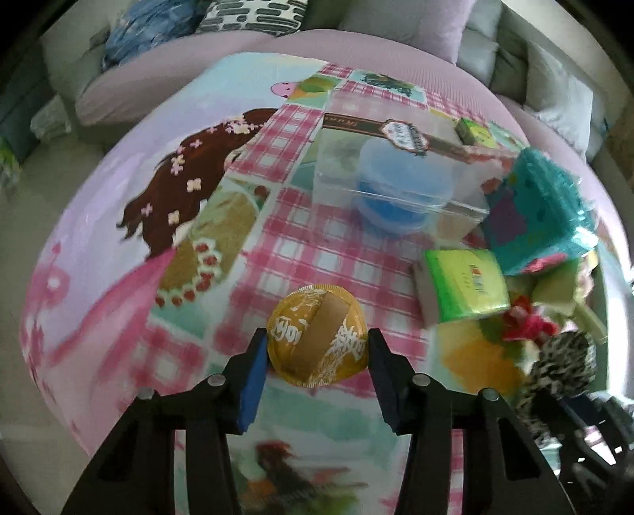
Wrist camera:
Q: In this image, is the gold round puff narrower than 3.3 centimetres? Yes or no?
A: No.
